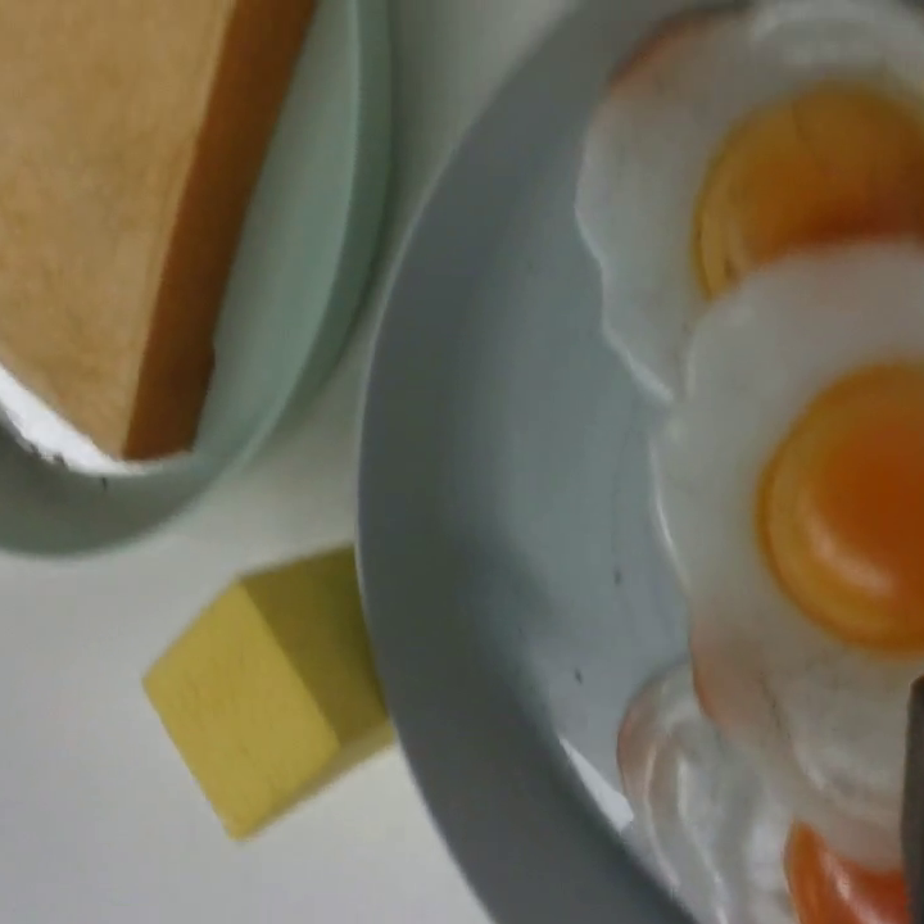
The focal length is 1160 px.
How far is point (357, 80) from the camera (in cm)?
20.4
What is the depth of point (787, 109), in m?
0.18
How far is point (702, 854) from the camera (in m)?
0.20
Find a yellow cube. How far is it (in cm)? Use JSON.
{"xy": [259, 684], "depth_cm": 21.0}
